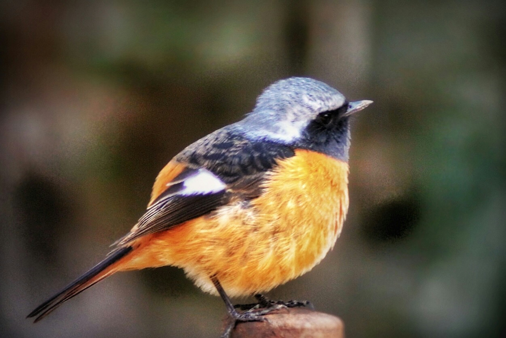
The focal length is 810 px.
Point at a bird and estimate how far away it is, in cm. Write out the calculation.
Pixel: (245, 201)
Endpoints: (35, 320), (371, 102)
Size in pixels = sqrt((371 - 35)^2 + (320 - 102)^2) = 401 px
Real size ≈ 13.5 cm
Distance from the camera = focal length * real size / size in pixels = 810 * 13.5 / 401 = 27.3 cm
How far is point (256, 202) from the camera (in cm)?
26.5
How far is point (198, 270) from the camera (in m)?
0.273
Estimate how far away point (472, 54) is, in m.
0.323
